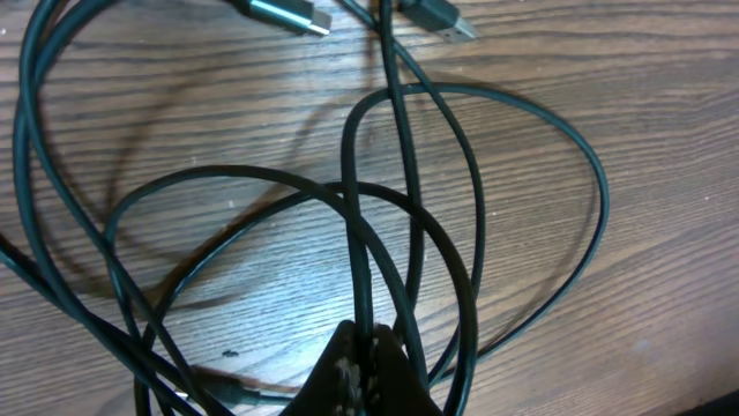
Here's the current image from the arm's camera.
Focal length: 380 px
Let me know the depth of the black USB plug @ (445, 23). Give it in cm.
14
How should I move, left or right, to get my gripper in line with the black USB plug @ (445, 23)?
right
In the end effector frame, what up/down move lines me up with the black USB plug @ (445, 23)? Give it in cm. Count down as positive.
-7
